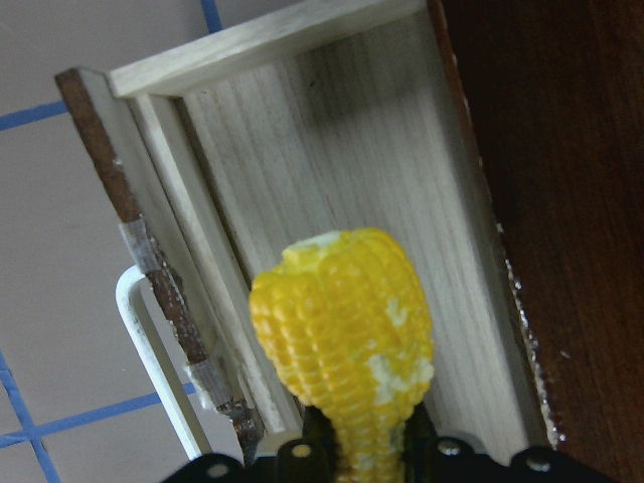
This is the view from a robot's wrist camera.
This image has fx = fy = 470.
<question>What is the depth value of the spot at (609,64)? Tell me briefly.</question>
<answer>Somewhere near 0.154 m.</answer>
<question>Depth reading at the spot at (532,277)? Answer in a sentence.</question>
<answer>It's about 0.166 m away.</answer>
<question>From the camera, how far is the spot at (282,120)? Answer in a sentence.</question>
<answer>The spot at (282,120) sits about 0.237 m away.</answer>
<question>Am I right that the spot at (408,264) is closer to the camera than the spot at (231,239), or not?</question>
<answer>yes</answer>
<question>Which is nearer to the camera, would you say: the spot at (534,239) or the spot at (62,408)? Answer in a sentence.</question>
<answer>The spot at (534,239) is nearer the lens.</answer>
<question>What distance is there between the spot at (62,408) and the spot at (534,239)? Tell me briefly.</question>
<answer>0.395 m</answer>
